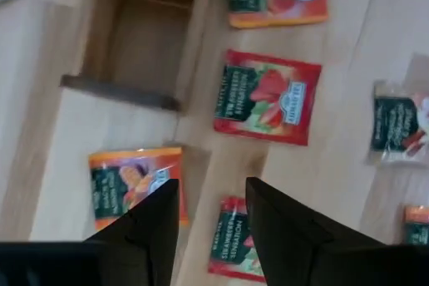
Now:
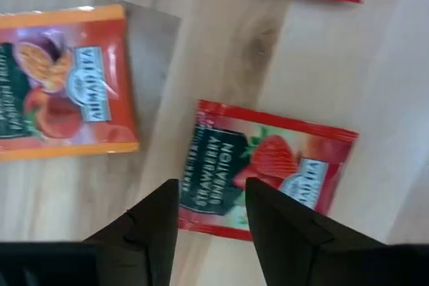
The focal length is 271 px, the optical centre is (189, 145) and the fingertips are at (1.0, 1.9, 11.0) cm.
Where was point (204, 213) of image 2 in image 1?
[226, 263]
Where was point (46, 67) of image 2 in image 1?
[137, 180]
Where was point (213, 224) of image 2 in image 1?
[232, 270]
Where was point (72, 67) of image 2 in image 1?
[152, 180]
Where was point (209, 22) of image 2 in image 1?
[227, 154]
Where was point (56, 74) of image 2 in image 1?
[143, 183]
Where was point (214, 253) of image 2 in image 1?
out of view
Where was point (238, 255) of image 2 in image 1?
out of view
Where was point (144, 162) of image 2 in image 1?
[189, 234]
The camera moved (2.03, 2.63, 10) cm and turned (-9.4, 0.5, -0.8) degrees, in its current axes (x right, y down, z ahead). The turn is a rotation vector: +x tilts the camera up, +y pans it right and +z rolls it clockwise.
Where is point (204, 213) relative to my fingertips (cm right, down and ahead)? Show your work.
In image 1: (226, 263)
Lens distortion: small, but the parallax is too slight for a reliable depth
Depth ≈ 13.7 cm
Right of the camera = (x − centre x) × depth / focal length = (204 − 189) × 13.7 / 271 = 0.8 cm
Down from the camera = (y − centre y) × depth / focal length = (213 − 145) × 13.7 / 271 = 3.4 cm
Offset = (right, down, depth) − fingertips = (0.8, 3.4, 13.7) − (1.0, 1.9, 11.0) = (-0.2, 1.5, 2.7) cm
Between the fingers? no
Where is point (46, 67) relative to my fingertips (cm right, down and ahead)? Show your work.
In image 1: (137, 180)
Lens distortion: small
Corrected for the turn = (137, 180) rotated by (9.4, -0.5, 0.8) degrees = (135, 135)
Shift in x = 135 − 46 = 89 px
Pixels from centre = 135 − 189 = -54 px
Depth = (focal length × move right − pixels from centre × move ahead) / shift = (271 × 2.03 − (-54) × 10) / 89 = (550.13 − (-540)) / 89 = 1090.13 / 89 = 12.2 cm
Right of the camera = (x − centre x) × depth / focal length = (46 − 189) × 12.2 / 271 = -6.4 cm
Down from the camera = (y − centre y) × depth / focal length = (67 − 145) × 12.2 / 271 = -3.5 cm
Offset = (right, down, depth) − fingertips = (-6.4, -3.5, 12.2) − (1.0, 1.9, 11.0) = (-7.4, -5.4, 1.2) cm
Between the fingers? no
